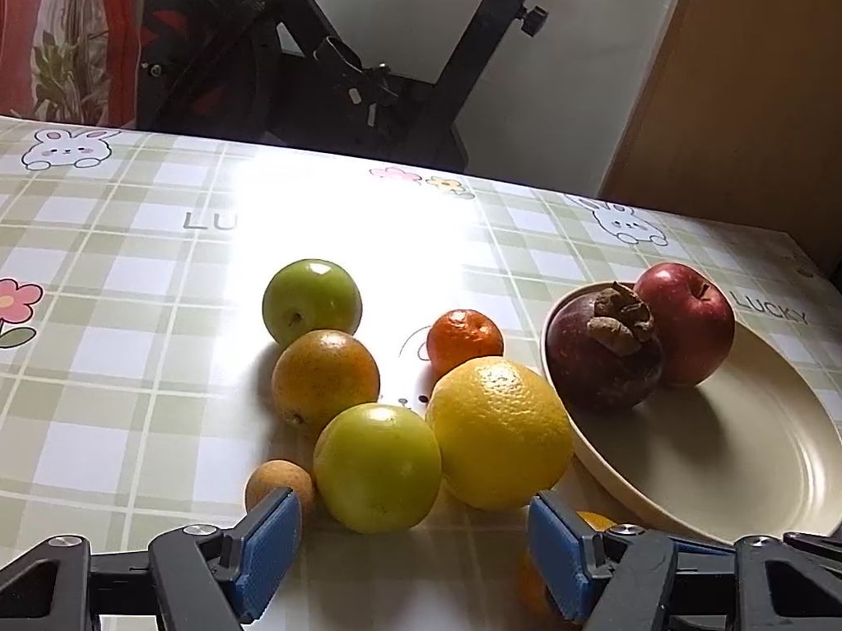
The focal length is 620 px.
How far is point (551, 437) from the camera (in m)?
0.219
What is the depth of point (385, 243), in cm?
37.7
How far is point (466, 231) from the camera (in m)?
0.414
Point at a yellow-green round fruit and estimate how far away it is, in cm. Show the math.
Position in the image: (378, 468)
Opposite edges: (371, 403), (382, 533)
Size in pixels = √((382 − 371)² + (533 − 403)²) = 130 px
Actual size ≈ 4.5 cm
Depth = focal length × actual size / size in pixels = 620 × 4.5 / 130 = 21.5 cm
